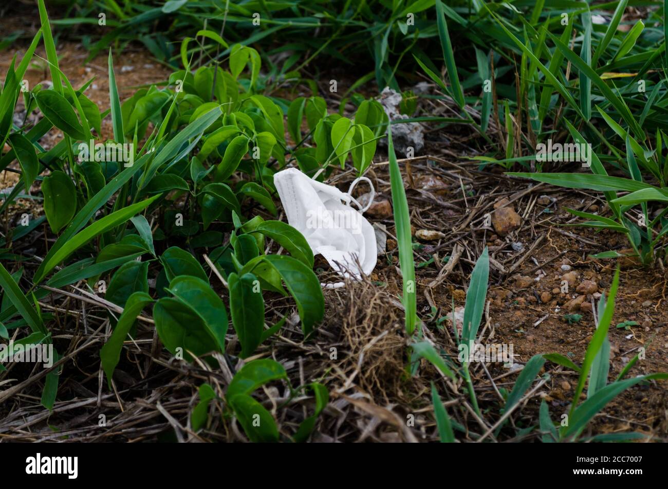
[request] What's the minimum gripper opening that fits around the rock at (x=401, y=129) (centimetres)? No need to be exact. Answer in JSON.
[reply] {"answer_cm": 5}
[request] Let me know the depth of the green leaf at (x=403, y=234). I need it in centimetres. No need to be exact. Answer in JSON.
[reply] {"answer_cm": 78}
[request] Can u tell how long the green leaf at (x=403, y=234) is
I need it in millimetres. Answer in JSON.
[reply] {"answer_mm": 170}
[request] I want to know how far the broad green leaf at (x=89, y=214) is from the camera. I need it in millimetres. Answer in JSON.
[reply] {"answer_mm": 848}
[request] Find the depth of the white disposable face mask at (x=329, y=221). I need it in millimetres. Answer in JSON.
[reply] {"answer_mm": 945}
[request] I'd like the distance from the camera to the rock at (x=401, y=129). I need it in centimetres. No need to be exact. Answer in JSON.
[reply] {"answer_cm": 110}
